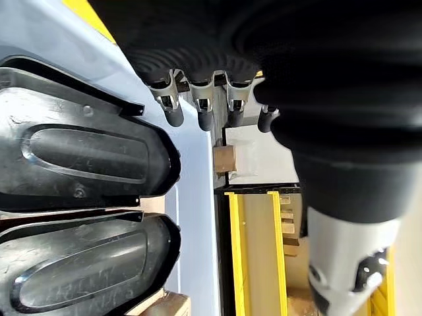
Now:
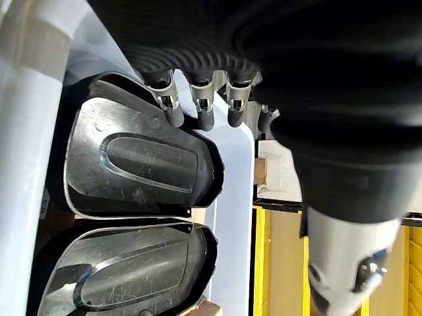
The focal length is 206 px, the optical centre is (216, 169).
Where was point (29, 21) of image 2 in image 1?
out of view
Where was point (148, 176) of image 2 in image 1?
[87, 168]
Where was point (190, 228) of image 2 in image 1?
[140, 217]
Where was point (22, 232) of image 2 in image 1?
out of view
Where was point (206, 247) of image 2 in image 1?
[168, 235]
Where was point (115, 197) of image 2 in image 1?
[47, 193]
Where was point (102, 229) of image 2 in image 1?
[30, 227]
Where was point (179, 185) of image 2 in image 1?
[128, 176]
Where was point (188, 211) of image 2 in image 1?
[137, 200]
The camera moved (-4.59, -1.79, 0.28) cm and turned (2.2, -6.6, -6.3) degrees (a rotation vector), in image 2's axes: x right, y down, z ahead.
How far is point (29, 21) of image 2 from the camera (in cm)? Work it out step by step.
In image 1: out of view, so can't triangulate
Estimated depth ≈ 12.8 cm
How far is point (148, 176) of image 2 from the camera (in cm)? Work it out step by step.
In image 1: (87, 168)
Lens distortion: small
Corrected for the turn = (87, 168) rotated by (-2.2, 6.6, 6.3) degrees = (118, 164)
Parallax in x = 118 − 148 = -30 px
Pixels from centre = 118 − 216 = -98 px
Depth = (focal length × move right − pixels from centre × move ahead) / parallax = (206 × (-4.59) − (-98) × 0.28) / (-30) = (-945.54 − (-27.44)) / (-30) = -918.1 / (-30) = 30.6 cm
